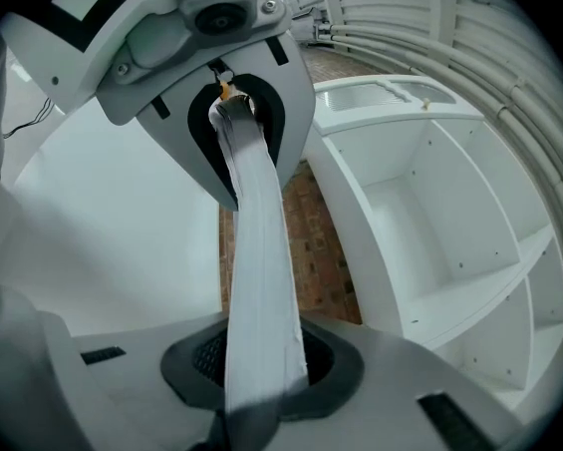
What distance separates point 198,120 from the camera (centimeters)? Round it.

Around 7 centimeters.

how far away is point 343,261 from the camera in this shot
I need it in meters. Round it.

Around 0.48 meters.

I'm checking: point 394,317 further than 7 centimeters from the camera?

Yes.

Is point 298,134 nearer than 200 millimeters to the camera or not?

Yes.

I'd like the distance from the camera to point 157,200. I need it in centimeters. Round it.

Around 40 centimeters.

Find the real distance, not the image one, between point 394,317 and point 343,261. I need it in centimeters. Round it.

Around 32 centimeters.

